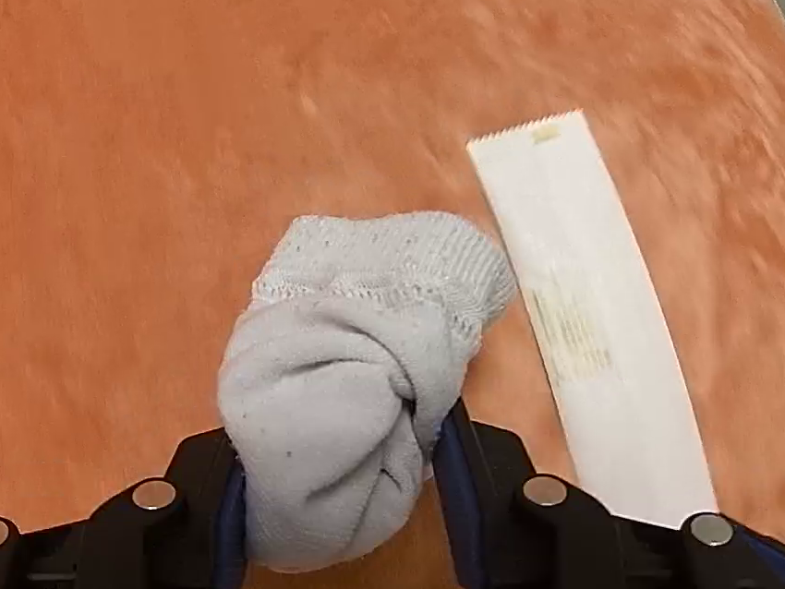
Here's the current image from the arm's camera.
**Question:** To move the orange plush bed cover at (x=67, y=54) farther from the frame's centre, would a left or right pan of the camera help?
Options: left | right
**Answer:** right

**Question:** One statement says the orange plush bed cover at (x=67, y=54) is right of the image centre; another says it is left. Which should be rejected, the first or the second?
Options: the second | the first
**Answer:** the first

